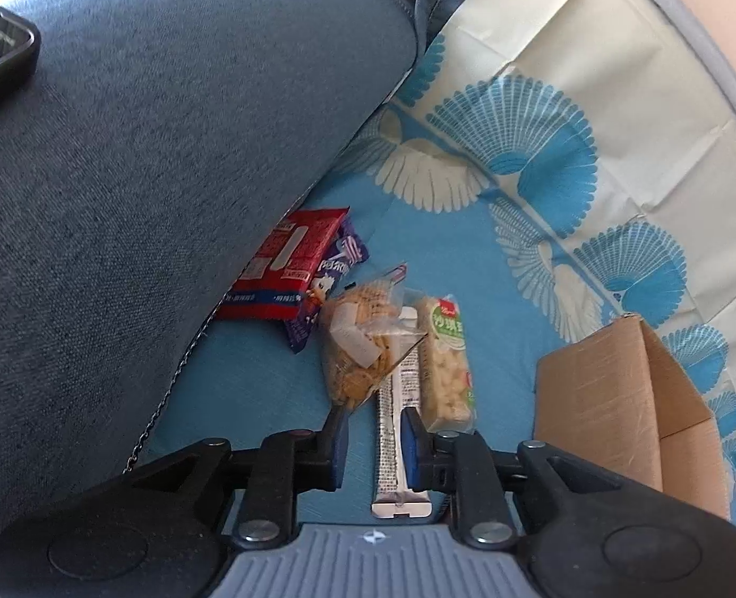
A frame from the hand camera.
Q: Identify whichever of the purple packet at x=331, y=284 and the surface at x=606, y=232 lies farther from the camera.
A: the surface at x=606, y=232
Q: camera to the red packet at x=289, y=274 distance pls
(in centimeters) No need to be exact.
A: around 27 cm
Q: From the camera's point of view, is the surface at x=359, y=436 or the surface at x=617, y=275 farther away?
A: the surface at x=617, y=275
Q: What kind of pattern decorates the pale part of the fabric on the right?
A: It has blue and white fan-like or shell-like shapes.
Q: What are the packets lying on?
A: They are lying on a blue fabric surface that looks like a seat.
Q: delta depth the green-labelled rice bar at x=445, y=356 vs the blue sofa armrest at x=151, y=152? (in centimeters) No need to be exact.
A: around 20 cm
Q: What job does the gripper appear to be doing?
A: Picking up packaged snacks
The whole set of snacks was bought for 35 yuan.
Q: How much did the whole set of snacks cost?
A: The whole set of snacks cost 35 yuan.
